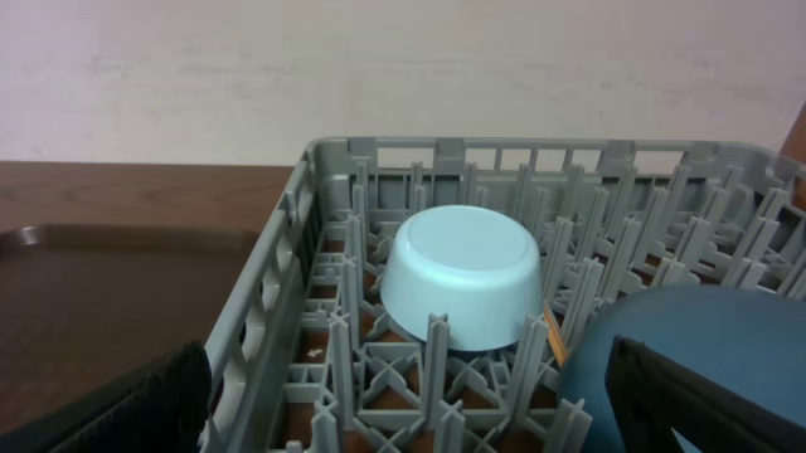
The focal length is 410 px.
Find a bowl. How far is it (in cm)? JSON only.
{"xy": [464, 277], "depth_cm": 24.3}
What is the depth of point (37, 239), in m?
0.428
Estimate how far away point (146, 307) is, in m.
0.348
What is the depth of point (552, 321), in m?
0.317
